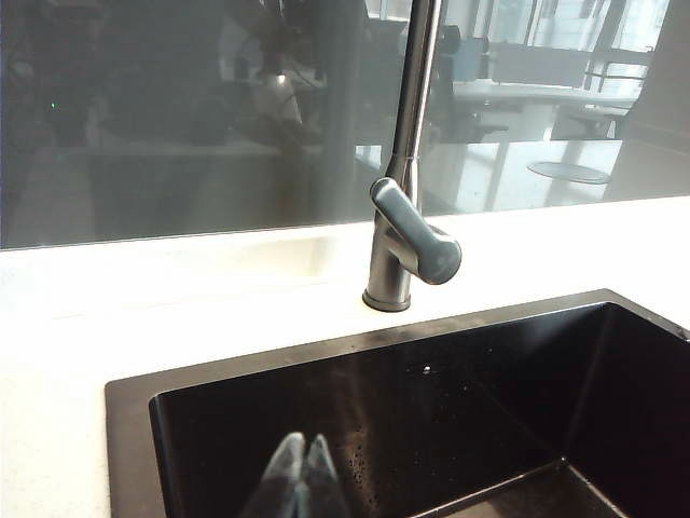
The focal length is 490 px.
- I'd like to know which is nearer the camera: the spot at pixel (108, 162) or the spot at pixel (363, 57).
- The spot at pixel (108, 162)
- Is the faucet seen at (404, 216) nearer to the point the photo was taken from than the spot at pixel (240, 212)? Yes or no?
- Yes
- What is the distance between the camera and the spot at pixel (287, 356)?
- 36.9 centimetres
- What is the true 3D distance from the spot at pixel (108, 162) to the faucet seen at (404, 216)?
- 24.0 centimetres
